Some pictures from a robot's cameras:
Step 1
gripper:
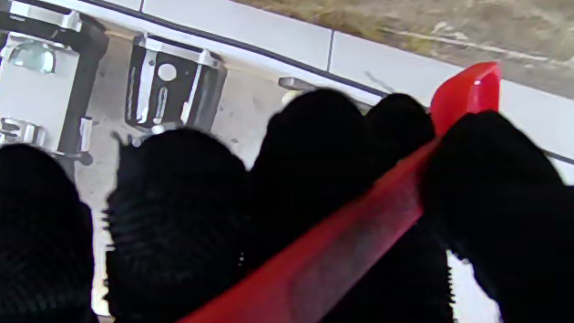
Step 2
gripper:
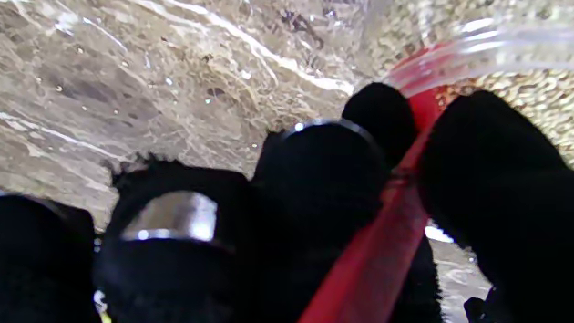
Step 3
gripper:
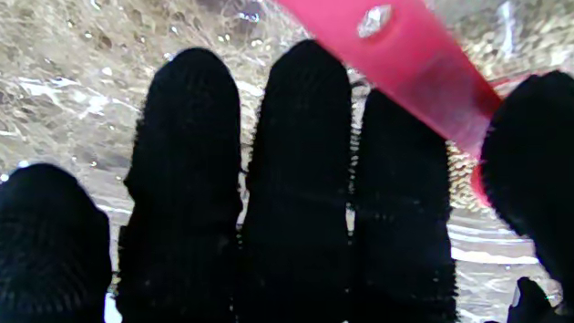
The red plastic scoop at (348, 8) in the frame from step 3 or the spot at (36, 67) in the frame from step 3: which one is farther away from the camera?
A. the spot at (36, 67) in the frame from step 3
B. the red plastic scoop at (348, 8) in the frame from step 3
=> A
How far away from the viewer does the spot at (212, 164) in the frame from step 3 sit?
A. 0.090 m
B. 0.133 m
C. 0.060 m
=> A
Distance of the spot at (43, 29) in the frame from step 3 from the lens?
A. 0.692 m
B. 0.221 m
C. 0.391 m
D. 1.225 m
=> B
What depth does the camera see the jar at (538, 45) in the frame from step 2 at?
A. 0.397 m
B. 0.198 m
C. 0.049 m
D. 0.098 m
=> D
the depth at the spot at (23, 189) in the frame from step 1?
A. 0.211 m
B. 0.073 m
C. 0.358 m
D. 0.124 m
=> B
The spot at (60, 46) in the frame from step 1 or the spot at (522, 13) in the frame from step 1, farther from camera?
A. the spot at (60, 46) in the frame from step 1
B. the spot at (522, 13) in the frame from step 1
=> A
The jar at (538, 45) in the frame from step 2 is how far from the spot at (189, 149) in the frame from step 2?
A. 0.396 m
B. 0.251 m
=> B
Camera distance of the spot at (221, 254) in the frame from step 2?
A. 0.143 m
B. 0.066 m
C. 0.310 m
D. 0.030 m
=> B
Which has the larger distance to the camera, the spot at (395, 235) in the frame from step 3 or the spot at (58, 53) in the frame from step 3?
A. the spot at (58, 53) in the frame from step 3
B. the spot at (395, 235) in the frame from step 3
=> A
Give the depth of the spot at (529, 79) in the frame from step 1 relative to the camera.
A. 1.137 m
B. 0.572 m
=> B
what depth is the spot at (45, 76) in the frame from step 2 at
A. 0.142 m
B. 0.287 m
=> B
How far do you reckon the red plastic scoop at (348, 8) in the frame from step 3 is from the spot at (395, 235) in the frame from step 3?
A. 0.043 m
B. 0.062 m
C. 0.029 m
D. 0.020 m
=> A
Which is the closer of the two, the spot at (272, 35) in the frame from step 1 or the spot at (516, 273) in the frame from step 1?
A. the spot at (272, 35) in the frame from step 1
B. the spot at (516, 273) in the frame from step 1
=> B
